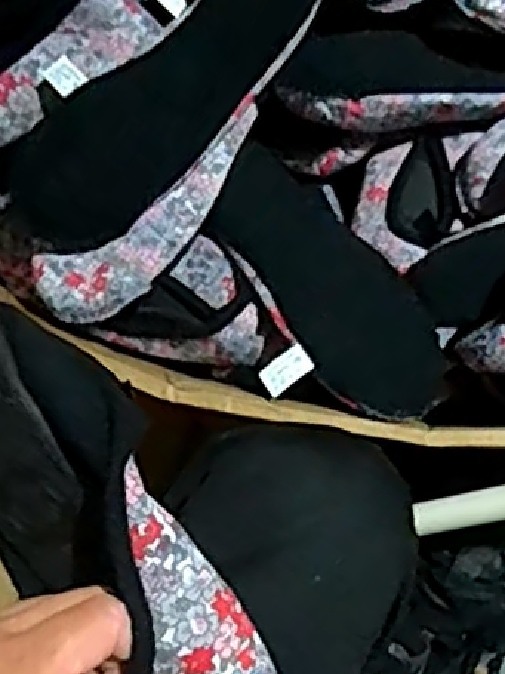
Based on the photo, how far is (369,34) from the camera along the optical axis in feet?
2.32

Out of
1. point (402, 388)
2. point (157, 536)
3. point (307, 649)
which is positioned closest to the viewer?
point (157, 536)

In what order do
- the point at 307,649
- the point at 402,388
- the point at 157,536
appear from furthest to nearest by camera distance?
the point at 402,388
the point at 307,649
the point at 157,536

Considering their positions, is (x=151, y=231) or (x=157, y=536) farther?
(x=151, y=231)

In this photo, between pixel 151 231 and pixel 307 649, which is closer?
pixel 307 649

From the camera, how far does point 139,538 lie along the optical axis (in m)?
0.33

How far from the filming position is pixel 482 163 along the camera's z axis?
2.175 ft

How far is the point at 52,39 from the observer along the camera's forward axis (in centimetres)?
69.8

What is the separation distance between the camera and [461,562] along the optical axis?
2.379 ft

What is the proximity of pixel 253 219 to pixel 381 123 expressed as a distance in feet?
0.37

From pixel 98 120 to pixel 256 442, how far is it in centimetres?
26.8

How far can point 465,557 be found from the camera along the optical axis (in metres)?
0.72

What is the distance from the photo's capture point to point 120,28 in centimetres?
70.8

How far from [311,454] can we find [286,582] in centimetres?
6.7

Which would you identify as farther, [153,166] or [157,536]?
[153,166]

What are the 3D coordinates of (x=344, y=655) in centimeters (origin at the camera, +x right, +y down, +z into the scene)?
(4.9, 17.1, 47.3)

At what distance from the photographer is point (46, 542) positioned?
0.37 metres

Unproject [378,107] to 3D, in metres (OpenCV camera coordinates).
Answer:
(0.089, -0.155, 0.656)

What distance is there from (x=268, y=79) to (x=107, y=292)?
7.22 inches

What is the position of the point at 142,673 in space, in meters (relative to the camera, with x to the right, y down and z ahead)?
(-0.042, 0.127, 0.336)

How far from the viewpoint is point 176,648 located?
13.13 inches

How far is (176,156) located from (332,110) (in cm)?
11.0

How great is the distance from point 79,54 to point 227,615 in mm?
486
